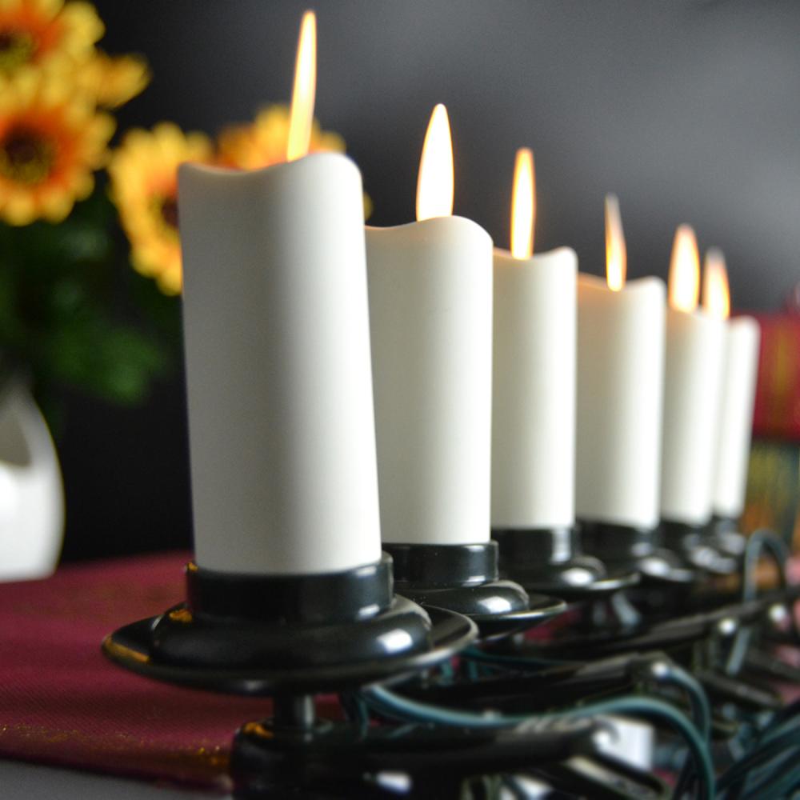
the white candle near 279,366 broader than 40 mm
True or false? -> false
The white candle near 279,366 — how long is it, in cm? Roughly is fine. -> About 6 cm, I think.
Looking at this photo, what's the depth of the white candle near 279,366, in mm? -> Around 179 mm.
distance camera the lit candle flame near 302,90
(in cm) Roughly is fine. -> Depth: 20 cm.
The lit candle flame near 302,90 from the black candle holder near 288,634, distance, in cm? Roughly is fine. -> About 7 cm apart.
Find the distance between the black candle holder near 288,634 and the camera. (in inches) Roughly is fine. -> Approximately 7 in.
